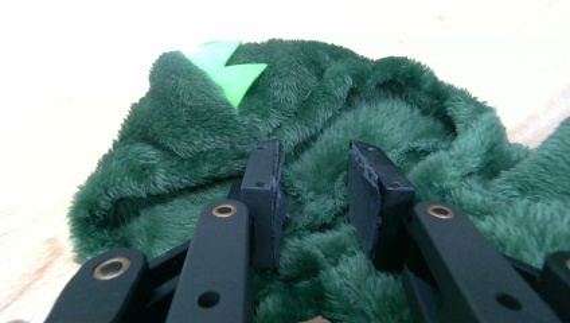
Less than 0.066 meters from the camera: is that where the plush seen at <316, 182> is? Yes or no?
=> no
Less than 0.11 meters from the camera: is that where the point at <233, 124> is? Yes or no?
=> yes
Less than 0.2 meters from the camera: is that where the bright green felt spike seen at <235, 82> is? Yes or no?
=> yes
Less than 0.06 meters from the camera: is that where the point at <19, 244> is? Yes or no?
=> no
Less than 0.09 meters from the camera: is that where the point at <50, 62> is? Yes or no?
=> no
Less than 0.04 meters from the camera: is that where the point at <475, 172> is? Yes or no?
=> no
